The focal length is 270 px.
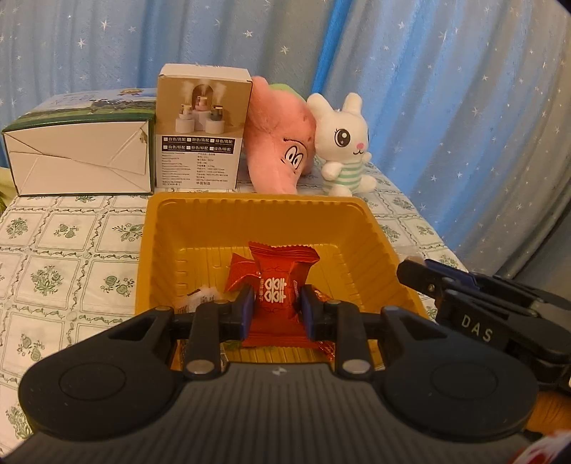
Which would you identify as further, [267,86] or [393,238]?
[393,238]

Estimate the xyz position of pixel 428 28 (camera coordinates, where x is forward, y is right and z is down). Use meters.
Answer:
(0.467, 0.390, -0.517)

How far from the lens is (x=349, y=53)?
486 mm

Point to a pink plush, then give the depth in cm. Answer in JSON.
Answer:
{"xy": [281, 142], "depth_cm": 41.2}

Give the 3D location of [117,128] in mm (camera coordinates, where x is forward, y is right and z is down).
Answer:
(297, -219, -133)

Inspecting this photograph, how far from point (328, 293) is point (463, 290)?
0.651 feet

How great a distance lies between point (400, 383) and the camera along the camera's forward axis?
5.0 cm

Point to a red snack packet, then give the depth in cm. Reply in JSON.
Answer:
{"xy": [276, 290], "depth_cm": 13.8}

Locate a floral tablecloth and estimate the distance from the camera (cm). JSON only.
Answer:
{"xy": [64, 265], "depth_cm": 24.5}

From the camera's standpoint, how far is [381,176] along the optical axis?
0.615 m

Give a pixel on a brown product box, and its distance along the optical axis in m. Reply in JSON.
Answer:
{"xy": [202, 128], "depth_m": 0.355}

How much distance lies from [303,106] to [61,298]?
17.52 inches

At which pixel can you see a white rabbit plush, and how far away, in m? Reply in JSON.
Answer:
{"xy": [343, 142], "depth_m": 0.400}

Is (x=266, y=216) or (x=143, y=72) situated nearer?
(x=266, y=216)

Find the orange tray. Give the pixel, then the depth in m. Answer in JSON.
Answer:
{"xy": [256, 211], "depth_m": 0.310}

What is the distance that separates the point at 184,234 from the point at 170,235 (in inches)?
0.76

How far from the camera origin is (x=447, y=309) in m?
0.122

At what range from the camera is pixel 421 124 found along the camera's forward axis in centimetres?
64.7

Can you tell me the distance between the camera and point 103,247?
11.14 inches

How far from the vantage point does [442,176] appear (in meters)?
0.728

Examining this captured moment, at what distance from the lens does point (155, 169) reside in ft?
1.231

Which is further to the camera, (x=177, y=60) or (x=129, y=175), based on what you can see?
(x=177, y=60)

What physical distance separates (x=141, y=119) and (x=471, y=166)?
870mm
